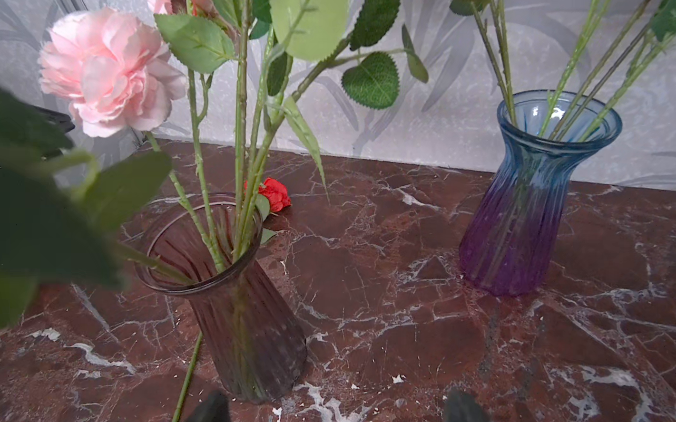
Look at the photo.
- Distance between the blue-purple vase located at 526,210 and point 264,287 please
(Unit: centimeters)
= 28.3
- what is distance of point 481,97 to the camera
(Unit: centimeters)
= 56.5
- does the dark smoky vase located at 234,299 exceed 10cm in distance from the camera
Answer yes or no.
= yes
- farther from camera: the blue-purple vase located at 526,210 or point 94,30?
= blue-purple vase located at 526,210
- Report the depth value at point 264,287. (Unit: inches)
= 11.6
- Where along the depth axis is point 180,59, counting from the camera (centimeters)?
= 22.6
